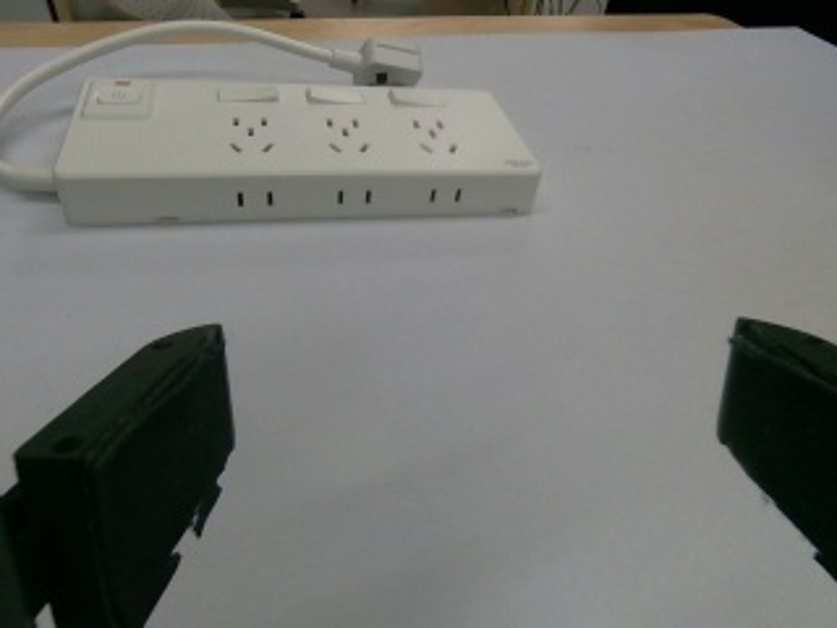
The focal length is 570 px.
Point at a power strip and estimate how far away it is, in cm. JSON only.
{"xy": [187, 150], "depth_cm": 24.5}
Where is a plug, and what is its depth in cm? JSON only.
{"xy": [383, 64], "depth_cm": 32.2}
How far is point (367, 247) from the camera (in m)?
0.256
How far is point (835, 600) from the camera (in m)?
0.171
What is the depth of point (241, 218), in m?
0.253
